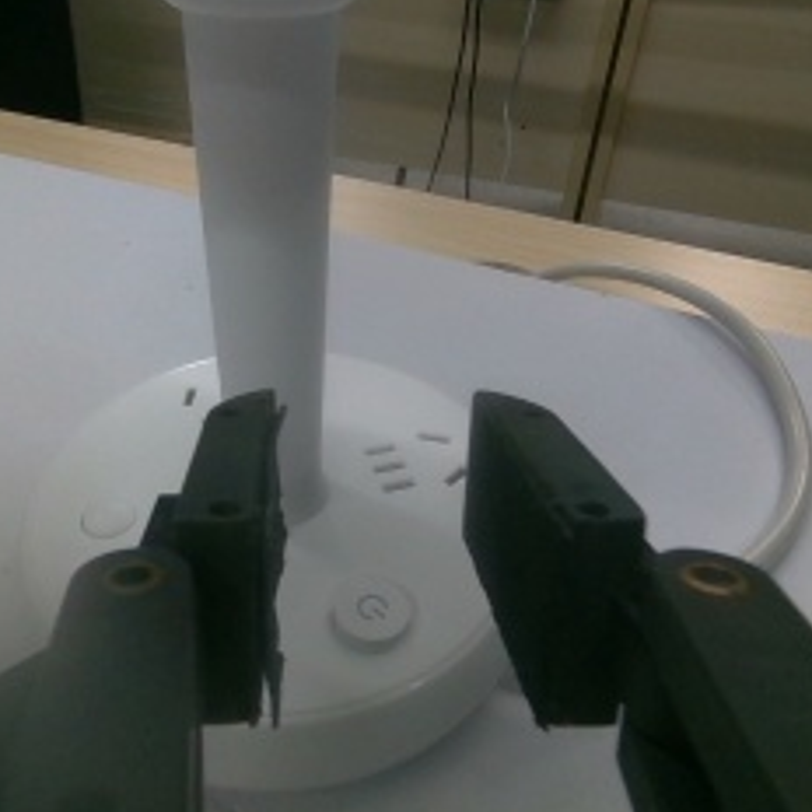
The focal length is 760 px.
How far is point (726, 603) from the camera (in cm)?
6.5
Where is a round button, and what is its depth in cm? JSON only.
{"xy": [372, 600], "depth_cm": 14.9}
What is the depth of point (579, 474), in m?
0.083
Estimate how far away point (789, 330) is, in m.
0.314
